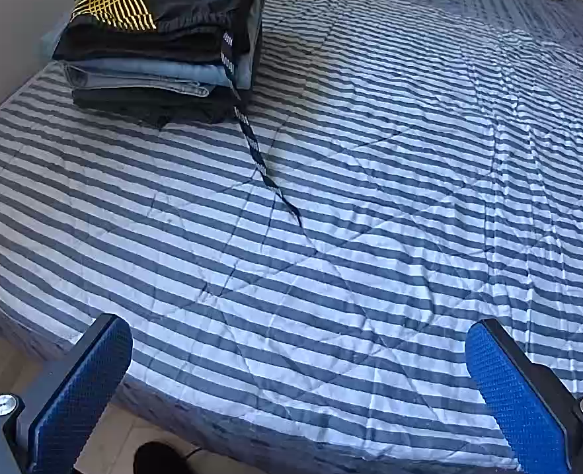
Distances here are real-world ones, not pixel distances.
Euclidean the spot at pixel column 541, row 192–the spot at pixel column 245, row 227:
0.359m
blue-and-white striped bedcover in view:
yes
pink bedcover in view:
no
measured distance the spot at pixel column 4, row 265 to the spot at pixel column 15, row 465:
0.356m
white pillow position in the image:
not found
